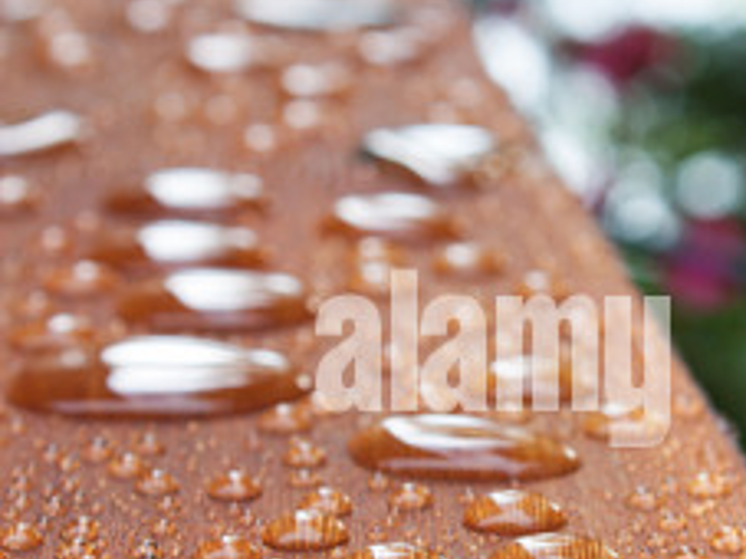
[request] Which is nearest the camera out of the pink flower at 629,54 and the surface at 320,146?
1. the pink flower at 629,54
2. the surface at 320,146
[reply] 2.
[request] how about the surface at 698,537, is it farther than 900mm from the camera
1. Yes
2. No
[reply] 2.
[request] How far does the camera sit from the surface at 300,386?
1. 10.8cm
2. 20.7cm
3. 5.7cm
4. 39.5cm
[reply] 4.
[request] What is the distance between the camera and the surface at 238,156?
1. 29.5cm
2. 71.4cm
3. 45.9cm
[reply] 3.
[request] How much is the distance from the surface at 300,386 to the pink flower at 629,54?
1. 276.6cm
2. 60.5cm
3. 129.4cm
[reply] 2.
